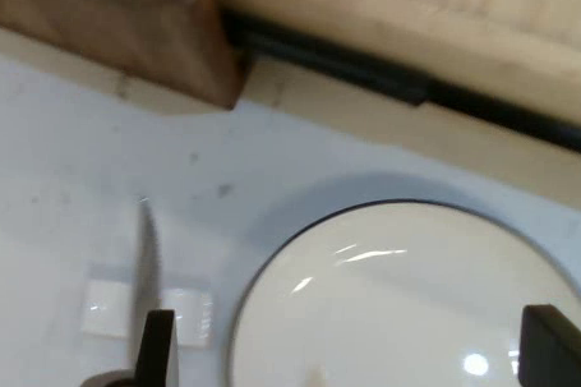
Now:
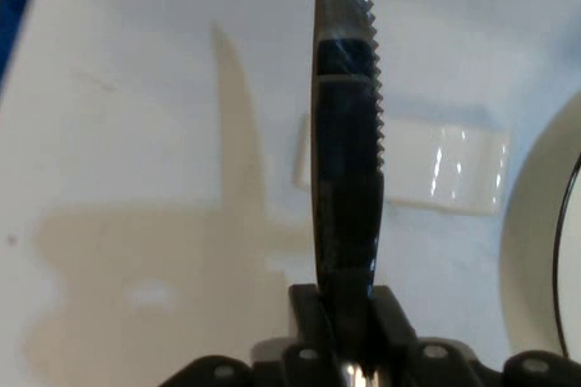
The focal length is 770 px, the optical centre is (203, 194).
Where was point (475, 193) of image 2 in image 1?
[189, 335]
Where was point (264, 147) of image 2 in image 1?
[62, 309]
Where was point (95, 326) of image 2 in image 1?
out of view
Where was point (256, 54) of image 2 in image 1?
[57, 246]
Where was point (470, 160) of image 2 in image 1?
[185, 313]
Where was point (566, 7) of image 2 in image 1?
[250, 212]
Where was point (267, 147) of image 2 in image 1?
[64, 309]
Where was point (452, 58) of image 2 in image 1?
[182, 246]
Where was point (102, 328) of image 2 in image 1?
out of view
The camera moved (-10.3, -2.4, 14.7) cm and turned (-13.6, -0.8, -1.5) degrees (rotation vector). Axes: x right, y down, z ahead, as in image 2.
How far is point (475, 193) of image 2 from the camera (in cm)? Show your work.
Match in image 1: (189, 335)
Lens distortion: small
With the camera's turn undone = (189, 335) rotated by (13.6, 0.8, 1.5) degrees = (199, 150)
Disparity in x = 199 - 475 = -276 px
Pixels from centre = 199 - 203 = -4 px
Depth = (focal length * move right - pixels from centre * move ahead) / disparity = (770 * (-10.3) - (-4) * 14.7) / (-276) = (-7931 - (-58.8)) / (-276) = -7872.2 / (-276) = 28.5 cm
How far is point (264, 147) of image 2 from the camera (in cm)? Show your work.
Match in image 1: (62, 309)
Lens distortion: small
With the camera's turn undone = (62, 309) rotated by (13.6, 0.8, 1.5) degrees = (73, 122)
Disparity in x = 73 - 264 = -191 px
Pixels from centre = 73 - 203 = -130 px
Depth = (focal length * move right - pixels from centre * move ahead) / disparity = (770 * (-10.3) - (-130) * 14.7) / (-191) = (-7931 - (-1911)) / (-191) = -6020 / (-191) = 31.5 cm
